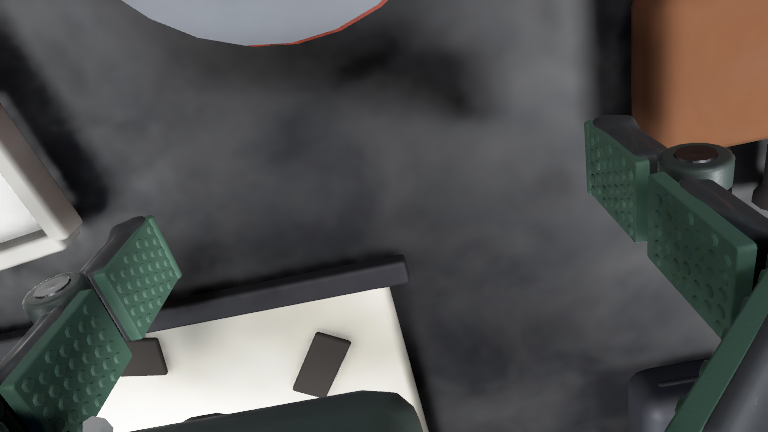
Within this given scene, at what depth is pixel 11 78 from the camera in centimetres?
19.4

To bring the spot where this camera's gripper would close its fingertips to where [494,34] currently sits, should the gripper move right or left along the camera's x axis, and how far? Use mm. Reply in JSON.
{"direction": "right", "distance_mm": 44}

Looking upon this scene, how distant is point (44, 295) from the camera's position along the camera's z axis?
0.137m

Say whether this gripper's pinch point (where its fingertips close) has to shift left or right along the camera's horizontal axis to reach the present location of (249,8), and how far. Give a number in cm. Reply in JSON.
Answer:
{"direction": "left", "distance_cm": 3.3}

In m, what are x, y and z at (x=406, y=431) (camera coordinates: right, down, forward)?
(0.001, 0.013, 0.031)

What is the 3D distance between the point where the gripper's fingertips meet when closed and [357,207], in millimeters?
50

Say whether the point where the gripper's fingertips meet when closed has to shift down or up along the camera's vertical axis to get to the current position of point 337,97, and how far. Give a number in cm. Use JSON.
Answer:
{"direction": "up", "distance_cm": 4.0}

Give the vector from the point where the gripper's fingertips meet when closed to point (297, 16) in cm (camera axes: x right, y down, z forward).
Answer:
(-2.0, -5.3, -2.0)

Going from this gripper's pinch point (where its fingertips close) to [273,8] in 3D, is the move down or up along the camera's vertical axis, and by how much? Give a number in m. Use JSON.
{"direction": "up", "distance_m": 0.054}

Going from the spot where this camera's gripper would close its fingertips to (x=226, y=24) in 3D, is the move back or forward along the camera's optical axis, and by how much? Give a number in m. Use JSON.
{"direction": "back", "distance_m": 0.019}

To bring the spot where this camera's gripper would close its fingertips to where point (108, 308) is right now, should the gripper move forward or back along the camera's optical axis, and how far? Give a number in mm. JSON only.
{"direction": "back", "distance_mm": 22}

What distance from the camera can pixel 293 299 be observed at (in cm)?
23.2

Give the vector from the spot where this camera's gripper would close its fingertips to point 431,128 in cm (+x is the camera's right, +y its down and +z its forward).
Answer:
(2.3, -3.0, 3.4)

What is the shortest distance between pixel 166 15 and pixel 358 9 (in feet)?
0.181

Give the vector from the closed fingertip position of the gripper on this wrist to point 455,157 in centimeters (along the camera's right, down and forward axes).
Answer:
(3.3, -1.9, 4.0)

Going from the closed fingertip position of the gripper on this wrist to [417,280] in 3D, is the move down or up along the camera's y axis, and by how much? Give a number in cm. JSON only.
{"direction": "down", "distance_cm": 3.4}

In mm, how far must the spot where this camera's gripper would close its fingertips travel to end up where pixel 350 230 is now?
57

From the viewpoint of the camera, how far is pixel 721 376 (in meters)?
0.073
